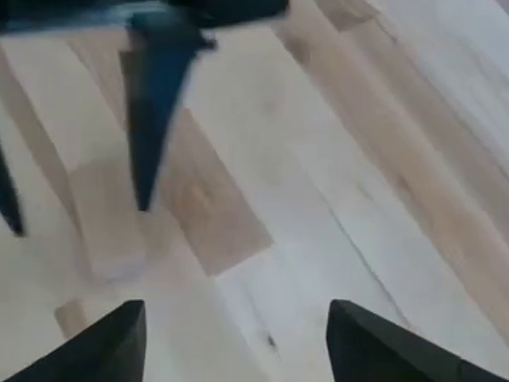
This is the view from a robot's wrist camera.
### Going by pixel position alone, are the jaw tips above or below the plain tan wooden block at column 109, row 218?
below

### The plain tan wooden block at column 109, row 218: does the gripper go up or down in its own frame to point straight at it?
down

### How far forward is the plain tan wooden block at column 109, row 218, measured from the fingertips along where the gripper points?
~169 mm

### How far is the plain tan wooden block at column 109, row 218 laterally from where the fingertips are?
left: 63 mm

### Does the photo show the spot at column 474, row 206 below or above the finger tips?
above

